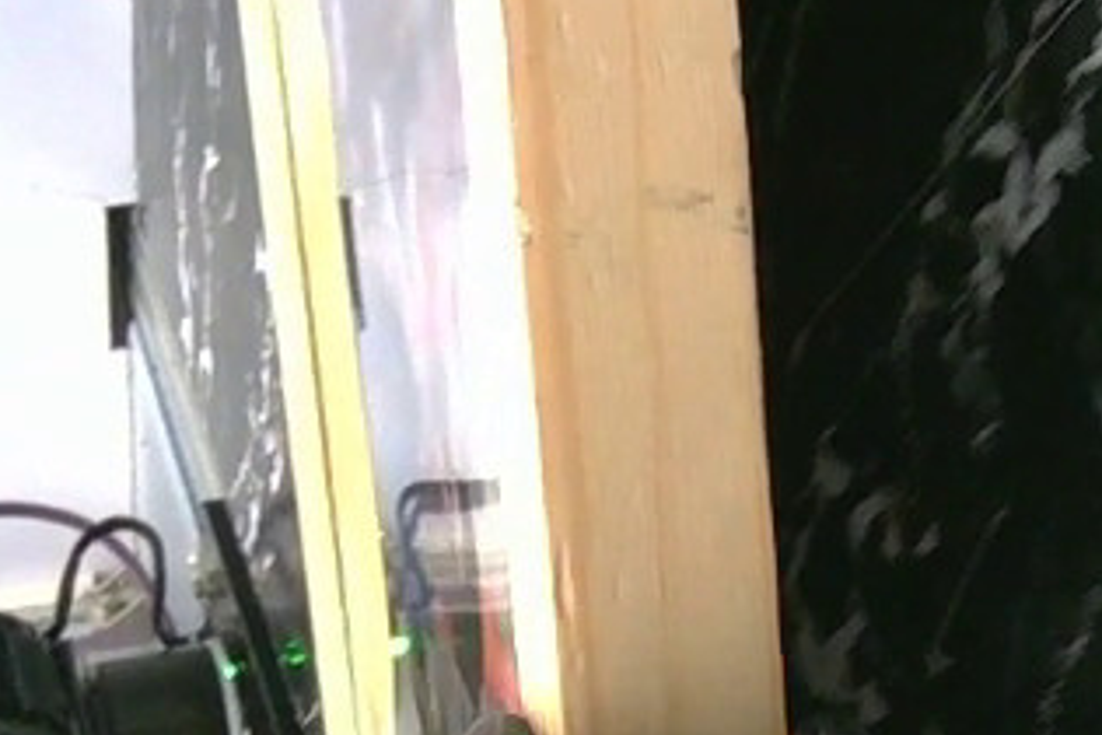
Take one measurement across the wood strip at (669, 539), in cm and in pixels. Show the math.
True size ≈ 2.0 cm
Opposite edges: (530, 549), (771, 532)
Apparent size = √((771 − 530)² + (549 − 532)²) = 242 px
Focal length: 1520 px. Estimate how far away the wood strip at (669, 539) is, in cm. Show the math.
Distance = focal length × true size / apparent size = 1520 × 2.0 / 242 = 12.6 cm
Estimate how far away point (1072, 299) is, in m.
0.173
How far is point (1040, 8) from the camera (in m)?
0.171
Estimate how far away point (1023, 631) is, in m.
0.191
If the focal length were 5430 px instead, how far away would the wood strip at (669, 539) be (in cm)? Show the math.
Distance = focal length × true size / apparent size = 5430 × 2.0 / 242 = 44.9 cm
